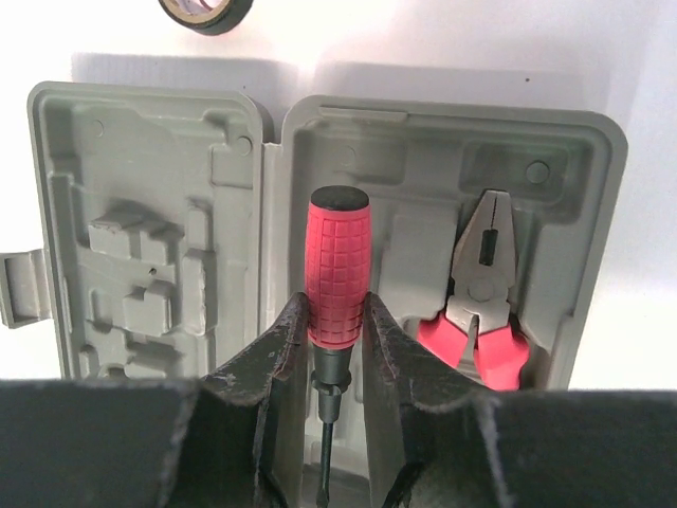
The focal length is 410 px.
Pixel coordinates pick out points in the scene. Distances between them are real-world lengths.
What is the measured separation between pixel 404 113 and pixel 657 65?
90 millimetres

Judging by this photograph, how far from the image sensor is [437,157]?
0.534 ft

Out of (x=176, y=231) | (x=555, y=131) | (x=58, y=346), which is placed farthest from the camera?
(x=58, y=346)

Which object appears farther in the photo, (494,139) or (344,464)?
(344,464)

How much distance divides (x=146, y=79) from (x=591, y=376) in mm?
245

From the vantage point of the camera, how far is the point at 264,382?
7.4 cm

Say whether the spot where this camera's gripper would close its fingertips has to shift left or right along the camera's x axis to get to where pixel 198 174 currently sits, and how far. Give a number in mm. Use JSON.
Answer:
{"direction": "left", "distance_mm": 67}

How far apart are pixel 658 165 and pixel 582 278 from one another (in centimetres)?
5.2

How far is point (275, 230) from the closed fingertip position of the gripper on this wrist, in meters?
0.046

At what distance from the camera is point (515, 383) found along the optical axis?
163 millimetres

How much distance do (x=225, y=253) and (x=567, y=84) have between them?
0.162 meters

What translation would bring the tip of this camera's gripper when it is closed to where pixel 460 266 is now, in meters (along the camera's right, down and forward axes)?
(0.048, -0.012, 0.010)

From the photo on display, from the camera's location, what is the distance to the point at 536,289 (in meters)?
0.153

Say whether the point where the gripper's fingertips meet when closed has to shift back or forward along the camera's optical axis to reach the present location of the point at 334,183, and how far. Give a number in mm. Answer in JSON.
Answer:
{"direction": "forward", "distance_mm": 27}

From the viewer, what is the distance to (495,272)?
157 millimetres

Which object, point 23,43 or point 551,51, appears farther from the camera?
point 23,43

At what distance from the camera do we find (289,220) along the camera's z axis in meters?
0.173

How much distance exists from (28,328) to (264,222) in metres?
0.200

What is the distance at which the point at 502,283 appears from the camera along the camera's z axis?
0.515 feet

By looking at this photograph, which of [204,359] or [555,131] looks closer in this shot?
[555,131]

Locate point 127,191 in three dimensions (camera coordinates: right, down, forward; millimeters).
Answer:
(-110, -32, 211)

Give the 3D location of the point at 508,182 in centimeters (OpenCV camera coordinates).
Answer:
(6.5, -2.8, 16.0)

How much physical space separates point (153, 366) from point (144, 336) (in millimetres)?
18

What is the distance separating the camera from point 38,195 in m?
0.204

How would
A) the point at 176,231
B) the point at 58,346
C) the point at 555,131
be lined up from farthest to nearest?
the point at 58,346, the point at 176,231, the point at 555,131

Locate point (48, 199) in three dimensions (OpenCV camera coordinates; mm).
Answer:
(-149, -28, 207)

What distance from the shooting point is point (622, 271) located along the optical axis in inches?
6.43
